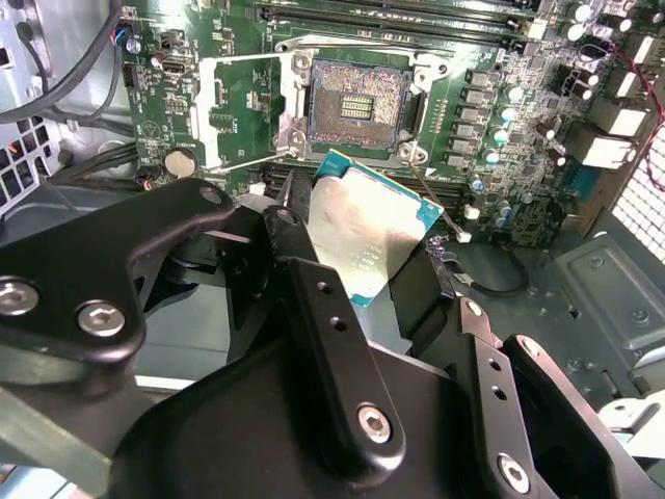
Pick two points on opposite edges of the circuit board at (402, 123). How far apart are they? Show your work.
True size ≈ 30.8 cm
Edge pixels: (135, 123), (647, 123)
Size in pixels = 647 - 135 = 512 px
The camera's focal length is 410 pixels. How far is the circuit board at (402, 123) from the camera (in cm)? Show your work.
Distance = focal length · true size / size in pixels = 410 · 30.8 / 512 = 24.7 cm
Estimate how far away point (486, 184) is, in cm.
28.3
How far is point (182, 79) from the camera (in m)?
0.249
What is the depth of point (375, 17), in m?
0.225
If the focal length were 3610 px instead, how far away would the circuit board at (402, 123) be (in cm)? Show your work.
Distance = focal length · true size / size in pixels = 3610 · 30.8 / 512 = 217.2 cm
